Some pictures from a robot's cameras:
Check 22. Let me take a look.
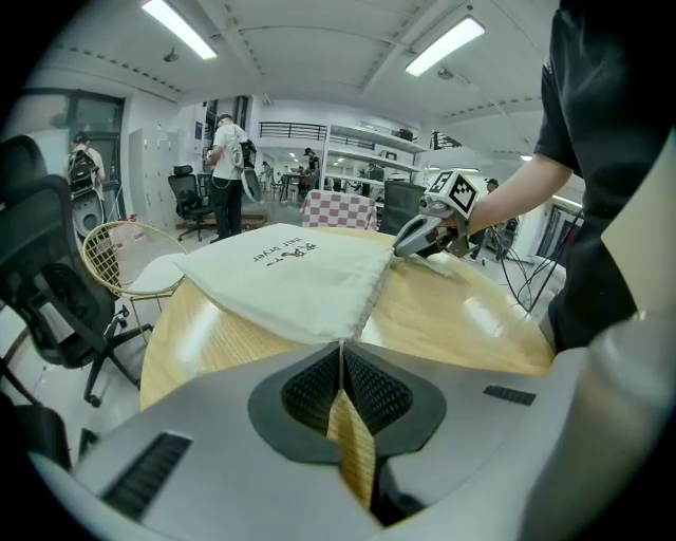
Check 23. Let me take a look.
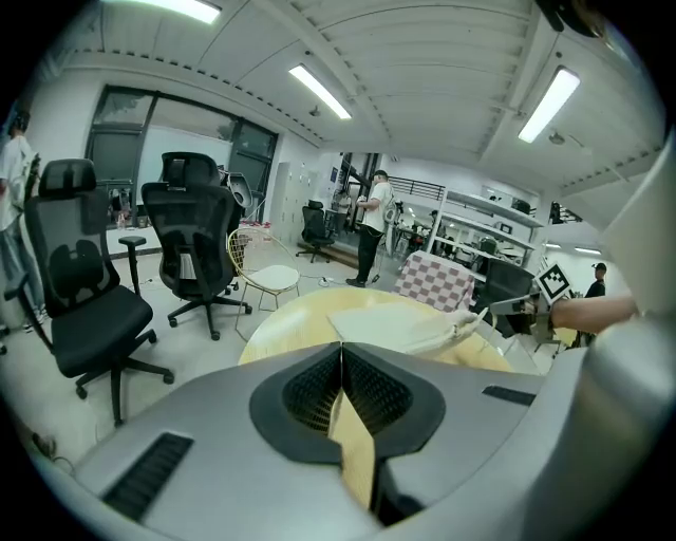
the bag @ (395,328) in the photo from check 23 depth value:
0.329 m
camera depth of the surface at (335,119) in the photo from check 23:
2.644 m
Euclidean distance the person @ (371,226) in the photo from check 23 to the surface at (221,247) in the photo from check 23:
1.774 m
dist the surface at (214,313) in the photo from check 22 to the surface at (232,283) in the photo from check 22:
0.039 m
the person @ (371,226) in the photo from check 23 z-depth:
2.106 m
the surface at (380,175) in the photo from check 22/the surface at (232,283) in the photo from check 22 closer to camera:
the surface at (232,283) in the photo from check 22
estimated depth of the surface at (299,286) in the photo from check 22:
0.158 m
